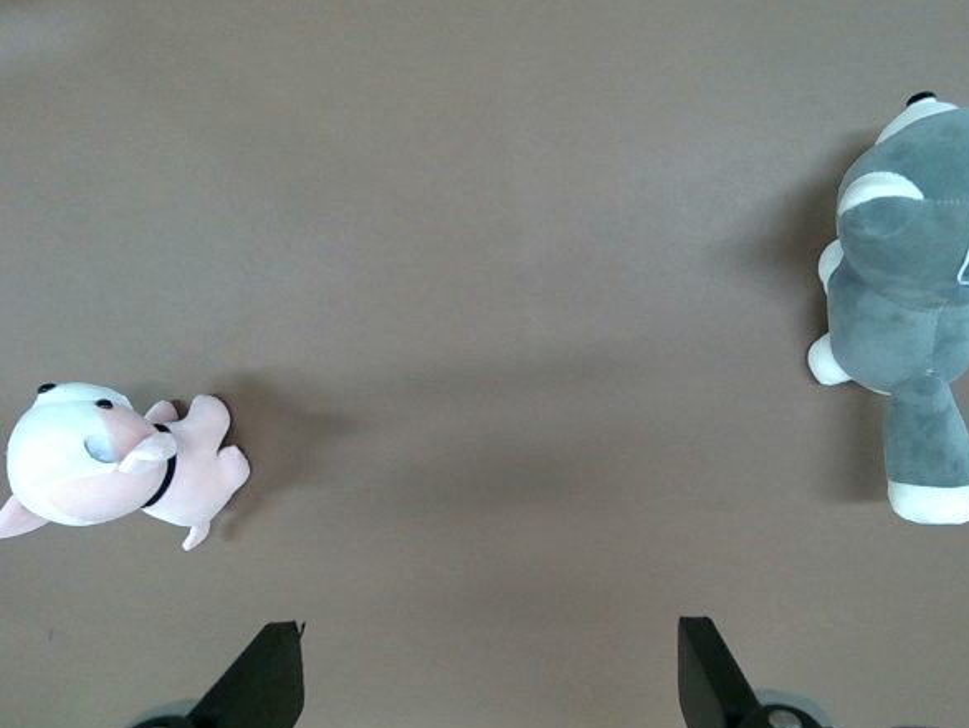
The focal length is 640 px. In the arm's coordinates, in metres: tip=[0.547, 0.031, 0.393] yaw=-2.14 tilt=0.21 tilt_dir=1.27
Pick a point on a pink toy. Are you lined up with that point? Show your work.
Pink toy: at (90, 460)
Spot straight below the gripper: (609, 387)
Offset right in the picture ≈ -0.370 m
Offset up in the picture ≈ -0.037 m
Picture right, in the arm's axes = (cos(yaw), sin(yaw)) = (cos(-2.14), sin(-2.14)) = (-0.539, -0.842)
Picture up, in the arm's axes = (-sin(yaw), cos(yaw)) = (0.842, -0.539)
Move = offset right × picture right + offset up × picture up = -0.370 × (-0.539, -0.842) + (-0.037) × (0.842, -0.539) = (0.168, 0.331) m
Target = tip + move = (0.547, 0.031) + (0.168, 0.331) = (0.715, 0.362) m
Length of the move = √(0.168² + 0.331²) = 0.371 m
Lined up (within 0.02 m)? 0.371 ≥ 0.02, so no
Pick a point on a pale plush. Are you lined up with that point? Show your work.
Pale plush: at (949, 204)
Spot straight below the gripper: (609, 387)
Offset right in the picture ≈ 0.192 m
Offset up in the picture ≈ 0.128 m
Picture right, in the arm's axes = (cos(yaw), sin(yaw)) = (cos(-2.14), sin(-2.14)) = (-0.539, -0.842)
Picture up, in the arm's axes = (-sin(yaw), cos(yaw)) = (0.842, -0.539)
Move = offset right × picture right + offset up × picture up = 0.192 × (-0.539, -0.842) + 0.128 × (0.842, -0.539) = (0.004, -0.231) m
Target = tip + move = (0.547, 0.031) + (0.004, -0.231) = (0.551, -0.200) m
Length of the move = √(0.004² + (-0.231)²) = 0.231 m
Lined up (within 0.02 m)? 0.231 ≥ 0.02, so no
